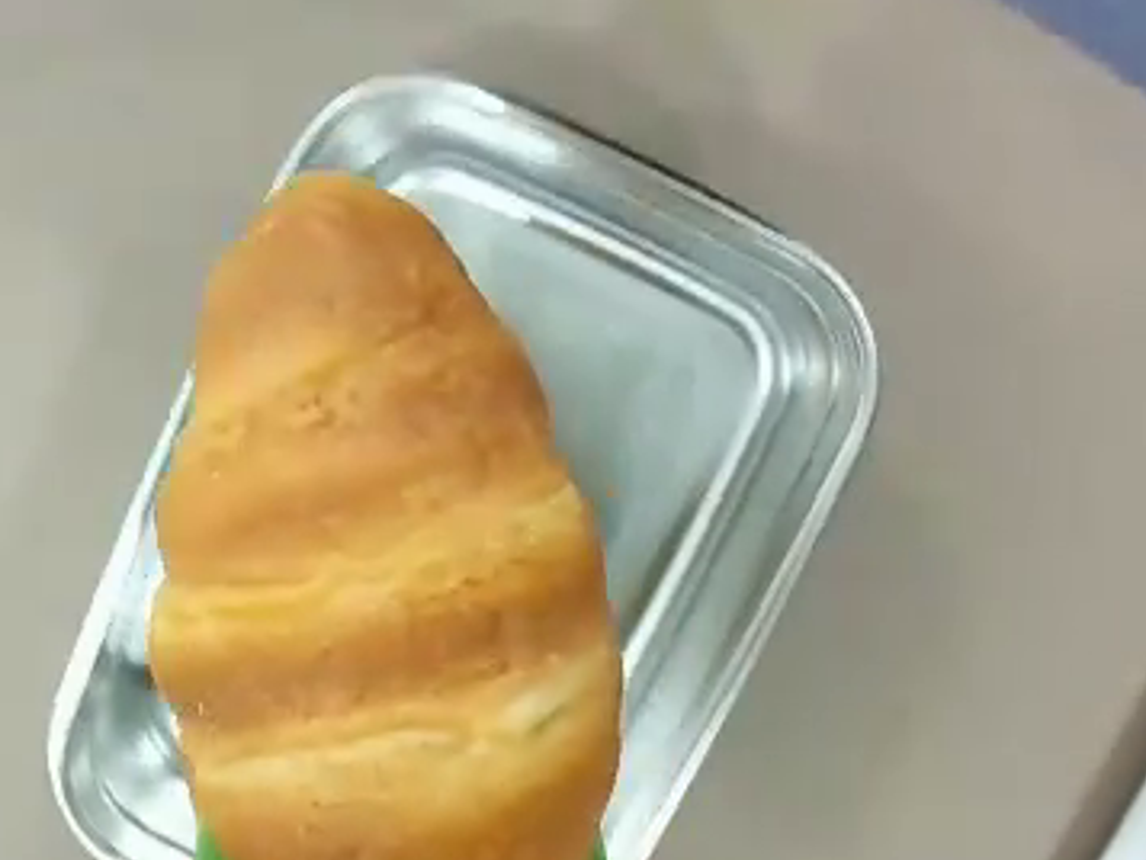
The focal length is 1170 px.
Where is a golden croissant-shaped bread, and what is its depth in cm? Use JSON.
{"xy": [390, 662], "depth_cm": 11.1}
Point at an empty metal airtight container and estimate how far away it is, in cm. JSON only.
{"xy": [723, 338], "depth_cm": 26.7}
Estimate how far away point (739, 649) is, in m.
0.229
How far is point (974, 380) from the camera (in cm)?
26.5
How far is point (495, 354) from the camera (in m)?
0.118
